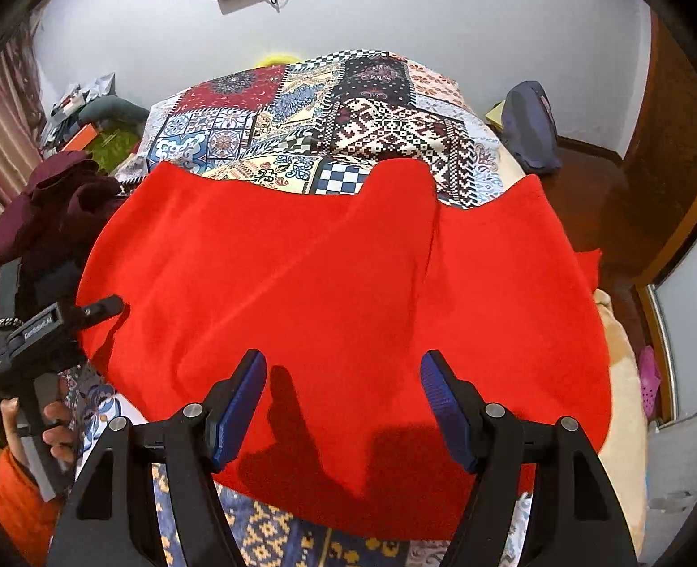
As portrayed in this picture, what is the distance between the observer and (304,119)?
1.267 feet

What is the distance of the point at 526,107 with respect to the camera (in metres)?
0.858

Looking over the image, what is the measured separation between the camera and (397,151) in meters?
0.347

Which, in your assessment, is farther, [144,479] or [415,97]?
[415,97]

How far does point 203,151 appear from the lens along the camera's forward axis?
42.8 centimetres

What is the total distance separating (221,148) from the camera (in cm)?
43.4

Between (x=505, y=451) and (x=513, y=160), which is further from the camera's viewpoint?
(x=513, y=160)

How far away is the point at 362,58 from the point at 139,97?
4.894ft

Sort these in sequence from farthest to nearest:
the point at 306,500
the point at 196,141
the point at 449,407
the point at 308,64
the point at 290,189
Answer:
1. the point at 308,64
2. the point at 196,141
3. the point at 290,189
4. the point at 306,500
5. the point at 449,407

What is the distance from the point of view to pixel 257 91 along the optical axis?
48.4 centimetres

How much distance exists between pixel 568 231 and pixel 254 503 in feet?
3.943

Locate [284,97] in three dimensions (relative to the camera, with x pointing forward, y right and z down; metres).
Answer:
(0.470, -0.130, -0.389)

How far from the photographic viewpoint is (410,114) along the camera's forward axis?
370mm

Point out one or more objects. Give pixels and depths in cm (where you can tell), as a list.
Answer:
- dark blue bag (529, 124): 88.1 cm
- dark maroon garment (58, 205)
- large red garment (341, 294)
- patchwork bedspread (332, 119): 35.8 cm

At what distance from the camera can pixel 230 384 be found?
0.082 meters

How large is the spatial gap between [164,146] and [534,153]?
1.326 meters

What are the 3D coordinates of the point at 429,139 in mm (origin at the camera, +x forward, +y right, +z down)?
(338, 115, -203)

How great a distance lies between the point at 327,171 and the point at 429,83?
37.4 centimetres
